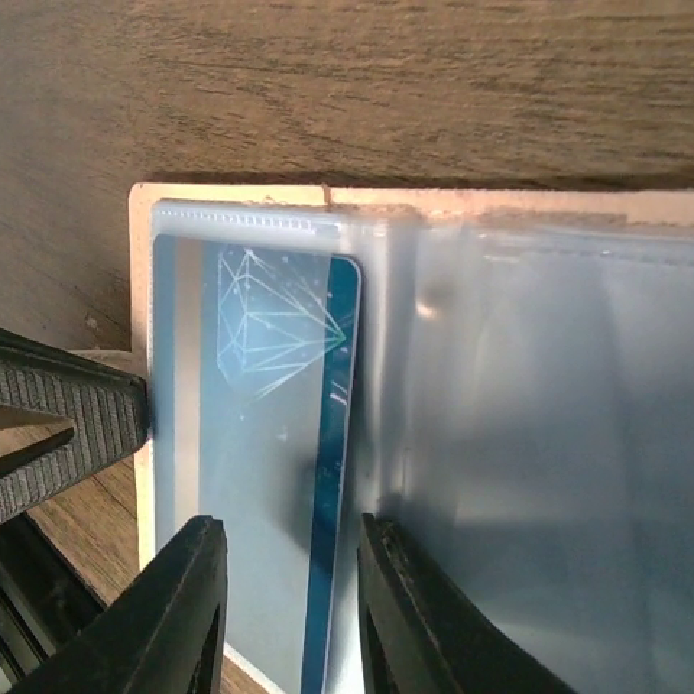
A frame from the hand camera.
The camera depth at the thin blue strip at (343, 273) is 88 mm.
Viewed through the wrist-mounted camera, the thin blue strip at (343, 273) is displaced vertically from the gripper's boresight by 45 mm up.
